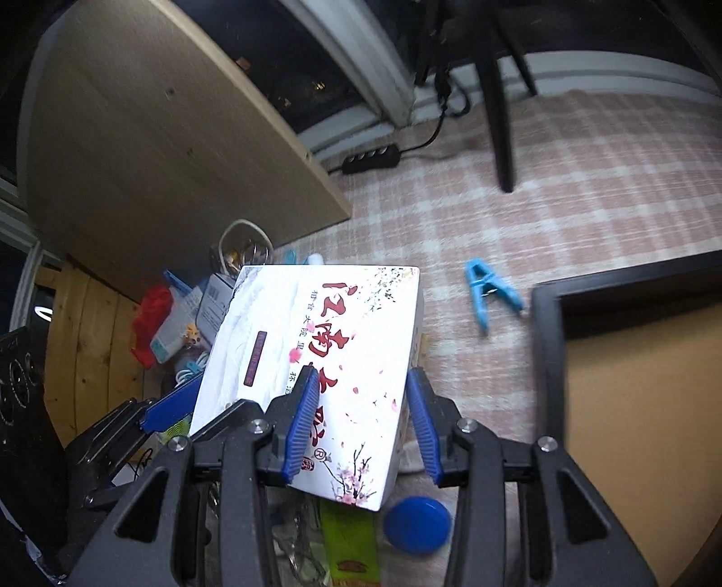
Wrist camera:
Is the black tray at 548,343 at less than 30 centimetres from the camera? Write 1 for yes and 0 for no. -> 1
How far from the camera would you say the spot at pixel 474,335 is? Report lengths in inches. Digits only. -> 7.4
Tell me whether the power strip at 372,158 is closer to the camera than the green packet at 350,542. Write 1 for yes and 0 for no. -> 0
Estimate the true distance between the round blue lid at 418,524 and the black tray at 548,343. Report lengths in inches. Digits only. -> 6.2
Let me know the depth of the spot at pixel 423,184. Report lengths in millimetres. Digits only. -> 247
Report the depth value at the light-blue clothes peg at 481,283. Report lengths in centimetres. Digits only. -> 18.3
